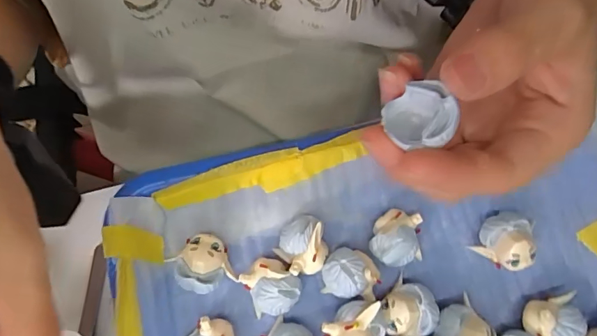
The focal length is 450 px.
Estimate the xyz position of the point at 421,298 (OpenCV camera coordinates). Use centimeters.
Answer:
(5.9, 6.2, 21.6)

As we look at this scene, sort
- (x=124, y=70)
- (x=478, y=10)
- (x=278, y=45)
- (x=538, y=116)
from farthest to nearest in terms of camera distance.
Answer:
(x=124, y=70)
(x=278, y=45)
(x=478, y=10)
(x=538, y=116)

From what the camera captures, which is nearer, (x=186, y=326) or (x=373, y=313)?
(x=373, y=313)

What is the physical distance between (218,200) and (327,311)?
0.08 metres

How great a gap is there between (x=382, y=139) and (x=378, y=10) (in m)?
0.15

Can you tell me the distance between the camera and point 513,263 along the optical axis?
0.22 m

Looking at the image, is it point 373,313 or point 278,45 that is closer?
point 373,313

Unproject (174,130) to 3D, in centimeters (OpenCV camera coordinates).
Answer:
(-10.3, -3.2, 37.6)

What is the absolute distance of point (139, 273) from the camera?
21.6cm

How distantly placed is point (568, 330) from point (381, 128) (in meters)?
0.14

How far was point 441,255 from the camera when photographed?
0.24 m

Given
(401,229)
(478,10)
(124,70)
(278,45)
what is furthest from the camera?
(124,70)

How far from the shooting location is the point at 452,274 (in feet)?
0.77

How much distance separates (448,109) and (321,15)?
0.15 m

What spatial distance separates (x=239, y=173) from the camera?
0.742 feet

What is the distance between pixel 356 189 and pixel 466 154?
0.10 m

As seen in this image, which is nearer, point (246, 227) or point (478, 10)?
point (478, 10)

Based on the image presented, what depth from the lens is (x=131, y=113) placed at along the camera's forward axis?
371 millimetres

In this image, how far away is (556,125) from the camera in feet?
0.53

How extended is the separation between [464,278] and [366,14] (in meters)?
0.16

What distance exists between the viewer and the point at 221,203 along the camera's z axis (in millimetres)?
234

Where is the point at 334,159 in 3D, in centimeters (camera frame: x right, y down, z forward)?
(1.8, -0.4, 22.9)

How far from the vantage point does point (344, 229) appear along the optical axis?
9.51 inches
